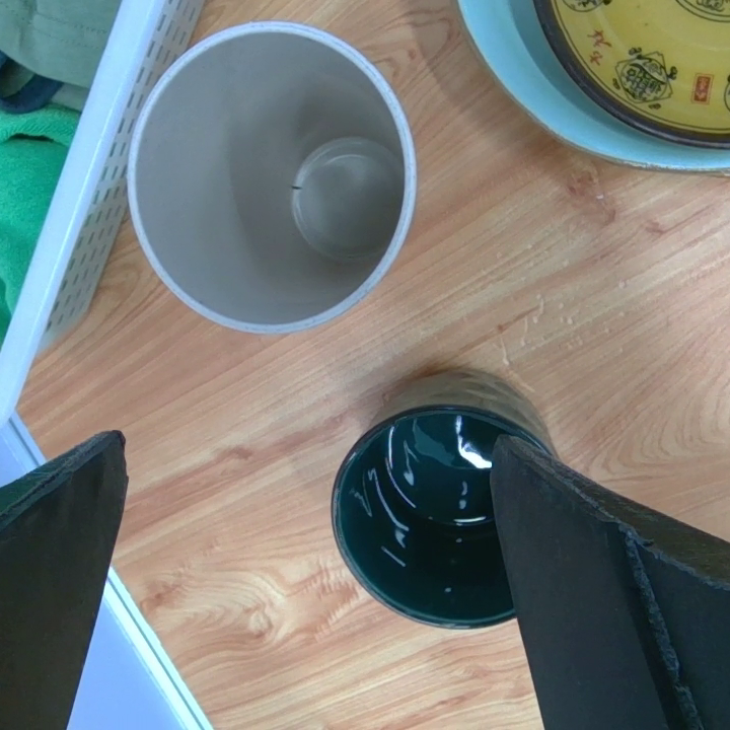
To get the tumbler located at (272, 174) over to the mug located at (431, 516), would it have to go right or left in the image?
A) left B) right
B
Compared with the tumbler located at (272, 174), is the green plate located at (535, 92) further right or left in the photo?
A) left B) right
B
in the picture, is the green plate located at (535, 92) down or up relative to the mug located at (431, 516)?
A) up B) down
A
